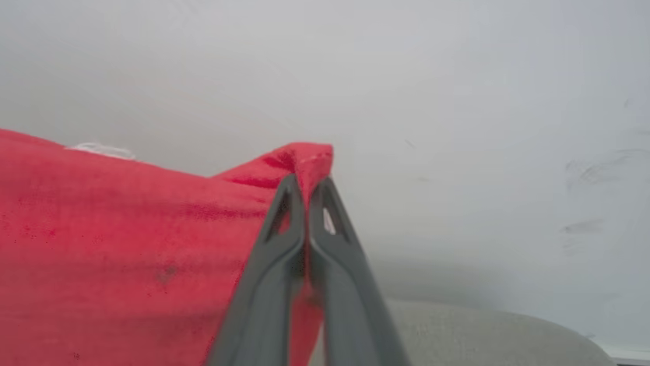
i need the depth for the plain pale wall at 429,42
A rough figure will do. Answer in a sentence.
Answer: From the viewpoint of this photo, the plain pale wall at 429,42 is 356 millimeters away.
What's the depth of point 409,207 in this frame? A rough figure will do. Tell me briefly.
Answer: The camera sees point 409,207 at a depth of 489 millimeters.
Depth of point 637,1 from the viewer? A rough figure will do. Tell me briefly.
Answer: Measured from the camera, point 637,1 is 322 millimeters away.
Can you tell me whether point 494,189 or point 610,26 is closer to the camera? Answer in a sentence.
Answer: When point 494,189 and point 610,26 are compared by distance to the camera, the closer is point 610,26.
Determine whether point 592,289 or point 359,163 is closer to the camera. Tell me briefly.
Answer: Depth-wise, of point 592,289 and point 359,163, the nearer is point 359,163.
Compute the depth of point 219,109 in camera coordinates. A rough figure will do. Tell me briefly.
Answer: The distance from the camera to point 219,109 is 409 millimeters.
How much distance lies between point 610,26 and the plain pale wall at 429,42, point to point? A rough figure will do. Answer in a sentence.
Answer: In the real scene, point 610,26 and the plain pale wall at 429,42 are separated by 157 millimeters, point to point.
